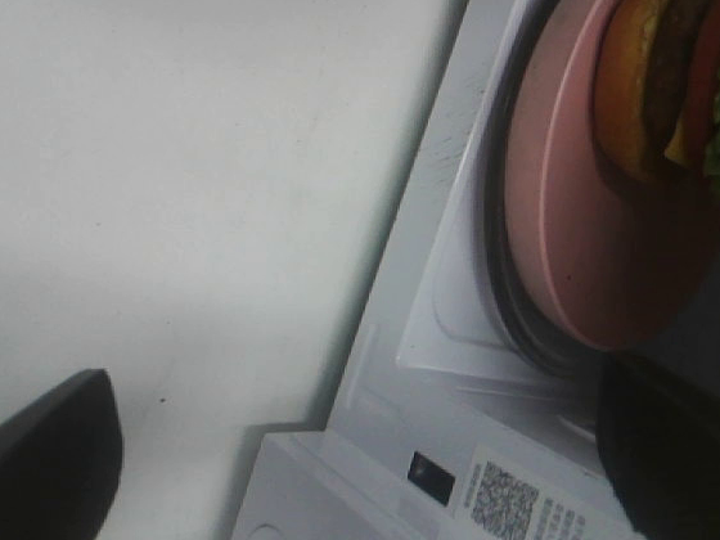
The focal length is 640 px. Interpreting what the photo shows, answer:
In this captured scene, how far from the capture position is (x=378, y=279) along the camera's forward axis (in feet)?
0.937

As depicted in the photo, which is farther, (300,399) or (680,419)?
(300,399)

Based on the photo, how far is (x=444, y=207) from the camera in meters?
0.274

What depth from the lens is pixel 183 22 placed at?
230 millimetres

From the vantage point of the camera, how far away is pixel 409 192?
291 mm

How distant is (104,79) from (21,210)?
0.052 m

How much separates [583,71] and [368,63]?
10.3 cm

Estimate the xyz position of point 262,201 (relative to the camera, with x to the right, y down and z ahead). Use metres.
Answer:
(-0.040, -0.029, 0.265)

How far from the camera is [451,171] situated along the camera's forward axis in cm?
27.6

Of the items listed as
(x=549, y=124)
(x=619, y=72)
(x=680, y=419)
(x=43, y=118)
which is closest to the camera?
(x=680, y=419)

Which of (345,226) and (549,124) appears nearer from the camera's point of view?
(549,124)

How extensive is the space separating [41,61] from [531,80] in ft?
0.588

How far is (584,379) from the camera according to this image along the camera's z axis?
36.4 centimetres

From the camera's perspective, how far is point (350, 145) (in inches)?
11.33

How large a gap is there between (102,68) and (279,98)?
0.071 metres

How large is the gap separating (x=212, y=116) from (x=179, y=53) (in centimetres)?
2.5

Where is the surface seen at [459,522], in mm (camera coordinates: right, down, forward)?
(31, 80, 210)

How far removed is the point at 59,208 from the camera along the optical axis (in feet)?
0.706

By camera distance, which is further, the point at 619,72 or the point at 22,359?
the point at 619,72

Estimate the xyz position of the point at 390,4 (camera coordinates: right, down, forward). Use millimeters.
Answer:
(14, -121, 288)

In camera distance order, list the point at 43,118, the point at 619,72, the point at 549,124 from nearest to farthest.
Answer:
the point at 43,118 → the point at 549,124 → the point at 619,72

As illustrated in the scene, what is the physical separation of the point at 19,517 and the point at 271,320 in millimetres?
195

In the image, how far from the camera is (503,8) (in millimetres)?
273
